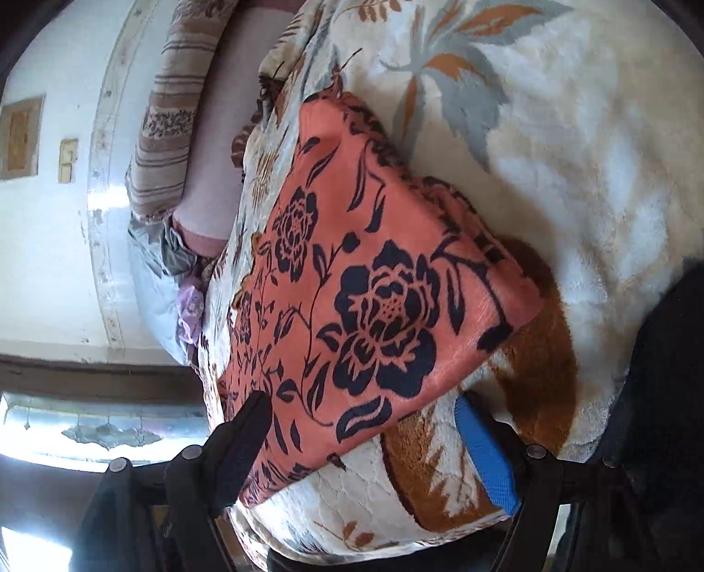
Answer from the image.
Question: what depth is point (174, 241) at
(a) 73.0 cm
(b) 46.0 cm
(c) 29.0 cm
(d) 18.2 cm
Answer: (a)

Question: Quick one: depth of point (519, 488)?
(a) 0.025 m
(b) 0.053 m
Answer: (b)

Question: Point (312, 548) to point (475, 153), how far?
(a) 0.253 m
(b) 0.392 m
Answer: (b)

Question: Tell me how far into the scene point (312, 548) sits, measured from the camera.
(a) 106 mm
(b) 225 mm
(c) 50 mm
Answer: (b)

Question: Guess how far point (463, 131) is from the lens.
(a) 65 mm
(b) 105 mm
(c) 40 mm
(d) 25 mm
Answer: (b)

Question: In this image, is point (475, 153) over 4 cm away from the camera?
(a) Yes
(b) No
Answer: (a)

